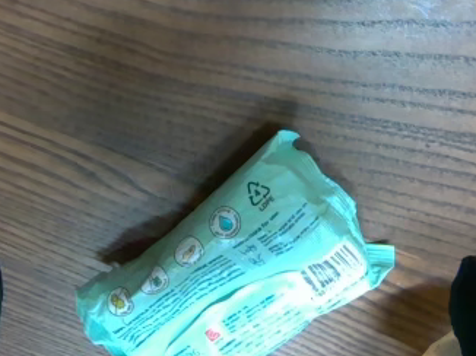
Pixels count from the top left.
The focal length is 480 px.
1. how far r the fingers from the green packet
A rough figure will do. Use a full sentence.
The Euclidean distance from the gripper fingertips to the green packet is 10 cm.
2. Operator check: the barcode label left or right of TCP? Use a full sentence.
Relative to the gripper, the barcode label is on the right.
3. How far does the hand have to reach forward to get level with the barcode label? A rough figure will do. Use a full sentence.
Projected onto the approach axis, the distance from the fingertips to the barcode label comes to 8 cm.
